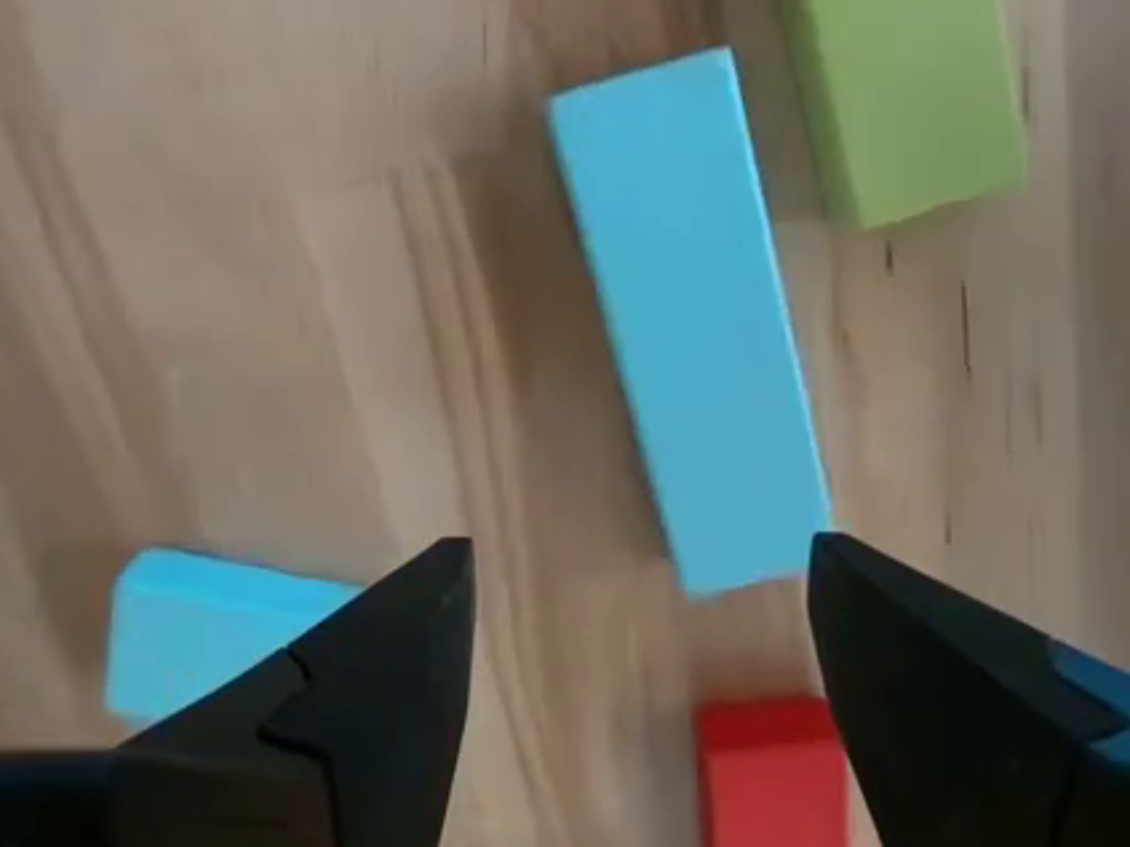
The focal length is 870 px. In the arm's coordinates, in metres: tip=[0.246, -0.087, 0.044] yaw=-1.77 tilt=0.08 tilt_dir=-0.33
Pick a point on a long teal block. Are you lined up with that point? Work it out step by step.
Long teal block: at (687, 319)
Spot straight below the gripper: (622, 435)
Error right in the image ≈ 0.008 m
Error up in the image ≈ 0.025 m
Image right, in the arm's axes = (cos(yaw), sin(yaw)) = (cos(-1.77), sin(-1.77)) = (-0.198, -0.980)
Image up, in the arm's axes = (-sin(yaw), cos(yaw)) = (0.980, -0.198)
Move = error right * image right + error up * image up = 0.008 * (-0.198, -0.980) + 0.025 * (0.980, -0.198) = (0.023, -0.013) m
Target = tip + move = (0.246, -0.087) + (0.023, -0.013) = (0.269, -0.100) m
Length of the move = sqrt(0.023^2 + (-0.013)^2) = 0.026 m
Lined up (within 0.02 m)? 0.026 >= 0.02, so no
